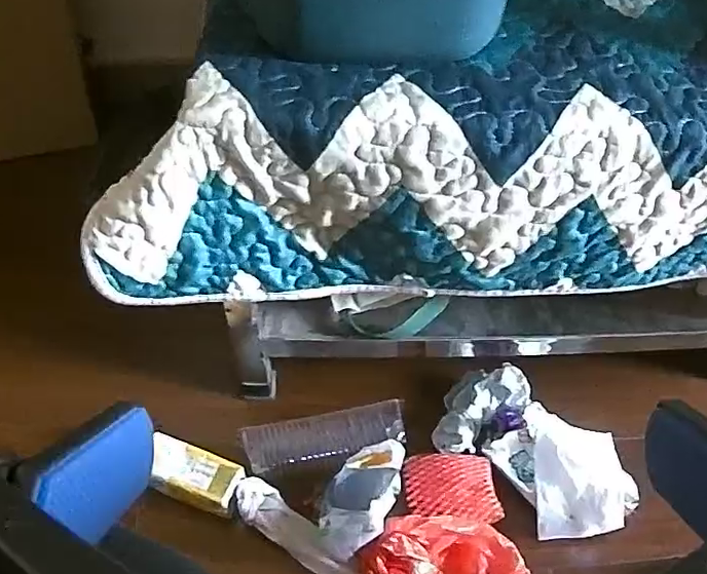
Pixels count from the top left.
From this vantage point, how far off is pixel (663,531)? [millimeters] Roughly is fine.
About 927 mm.
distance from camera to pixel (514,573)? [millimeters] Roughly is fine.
About 884 mm.
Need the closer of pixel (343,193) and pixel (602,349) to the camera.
Pixel (343,193).
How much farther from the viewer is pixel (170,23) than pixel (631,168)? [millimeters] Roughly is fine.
About 490 mm.
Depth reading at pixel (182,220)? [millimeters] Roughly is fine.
About 744 mm.
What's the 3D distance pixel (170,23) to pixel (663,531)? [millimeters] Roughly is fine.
About 1098 mm.
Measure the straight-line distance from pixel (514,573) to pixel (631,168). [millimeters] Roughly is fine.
About 502 mm.
